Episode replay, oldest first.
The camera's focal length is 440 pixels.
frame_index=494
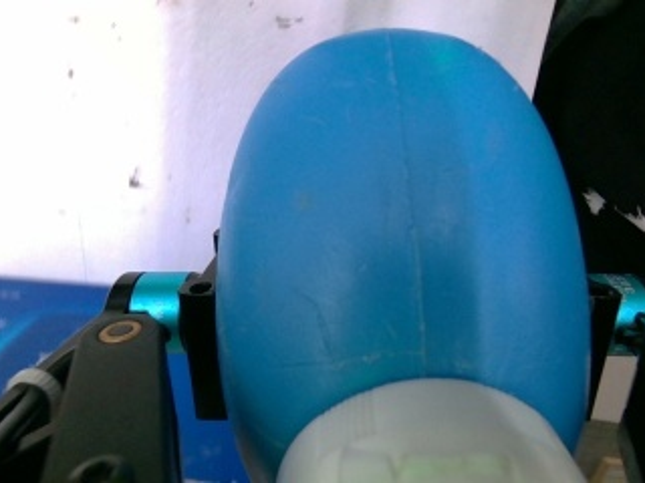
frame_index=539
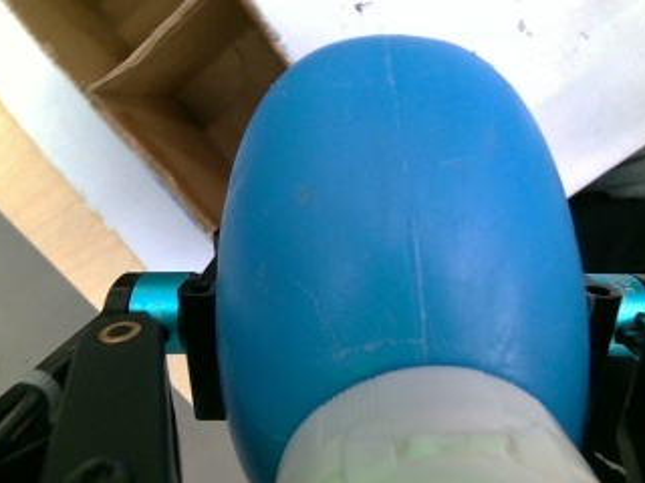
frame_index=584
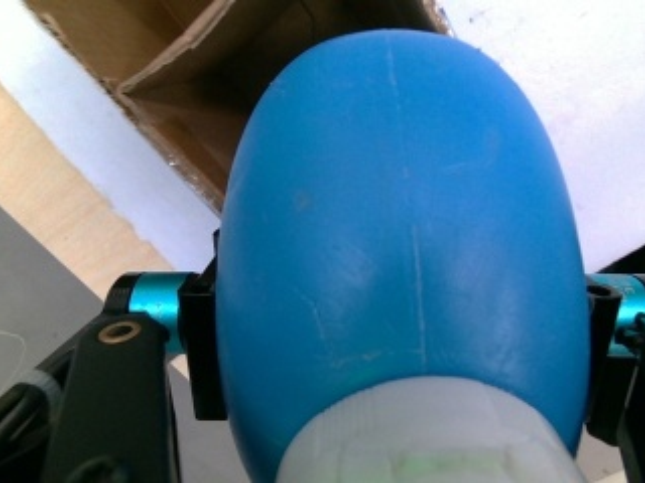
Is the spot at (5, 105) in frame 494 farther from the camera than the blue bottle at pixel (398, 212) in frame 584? Yes.
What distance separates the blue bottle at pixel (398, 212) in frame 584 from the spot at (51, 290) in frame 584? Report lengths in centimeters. 115.9 cm.
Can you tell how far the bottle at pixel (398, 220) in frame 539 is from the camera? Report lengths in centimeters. 6.5 cm.
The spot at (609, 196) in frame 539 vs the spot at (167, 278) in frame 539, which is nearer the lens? The spot at (167, 278) in frame 539.
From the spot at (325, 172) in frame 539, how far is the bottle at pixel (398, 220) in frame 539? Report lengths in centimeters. 1.4 cm.
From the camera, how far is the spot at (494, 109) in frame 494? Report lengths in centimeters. 7.2 cm.
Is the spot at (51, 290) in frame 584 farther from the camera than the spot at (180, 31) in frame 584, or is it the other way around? The spot at (51, 290) in frame 584.
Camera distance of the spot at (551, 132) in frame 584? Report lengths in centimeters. 30.4 cm.
